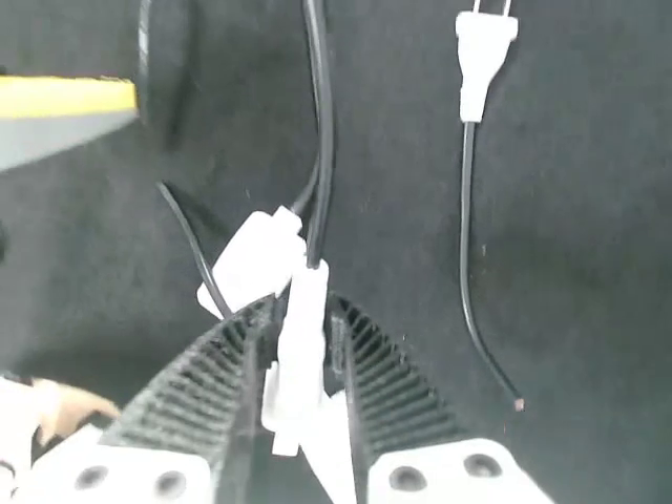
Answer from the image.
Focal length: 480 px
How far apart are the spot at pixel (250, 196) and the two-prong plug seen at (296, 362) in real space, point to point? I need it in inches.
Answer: 4.8 inches
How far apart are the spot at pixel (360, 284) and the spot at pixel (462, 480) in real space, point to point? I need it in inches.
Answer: 5.9 inches
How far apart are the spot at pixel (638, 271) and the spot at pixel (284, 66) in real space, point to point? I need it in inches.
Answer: 7.1 inches
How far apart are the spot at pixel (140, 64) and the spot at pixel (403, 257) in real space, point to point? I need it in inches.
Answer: 6.0 inches
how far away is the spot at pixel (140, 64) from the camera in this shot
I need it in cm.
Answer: 22.3 centimetres
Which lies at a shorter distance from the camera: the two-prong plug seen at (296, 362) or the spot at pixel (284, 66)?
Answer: The two-prong plug seen at (296, 362)
